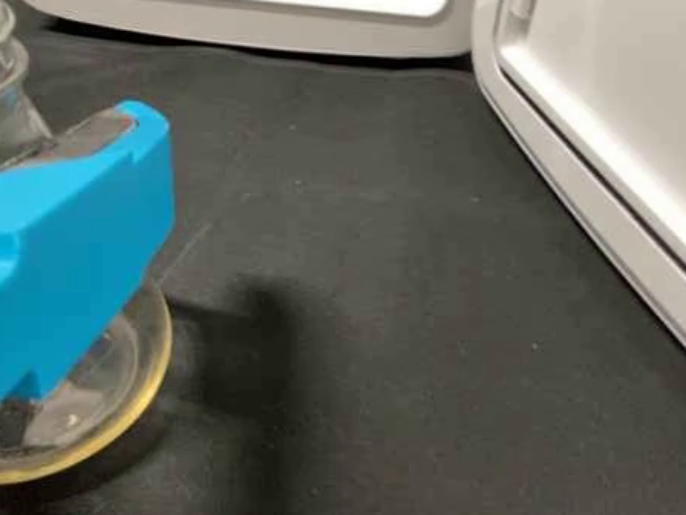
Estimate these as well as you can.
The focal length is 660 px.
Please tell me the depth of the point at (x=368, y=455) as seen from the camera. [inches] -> Around 7.4 in
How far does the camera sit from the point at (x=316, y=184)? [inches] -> Around 11.3 in
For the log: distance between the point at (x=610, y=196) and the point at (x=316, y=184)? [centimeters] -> Around 11.8 cm
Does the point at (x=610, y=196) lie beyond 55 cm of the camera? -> No
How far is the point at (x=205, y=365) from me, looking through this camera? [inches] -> Around 8.3 in
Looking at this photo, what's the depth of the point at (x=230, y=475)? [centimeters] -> Around 18.4 cm
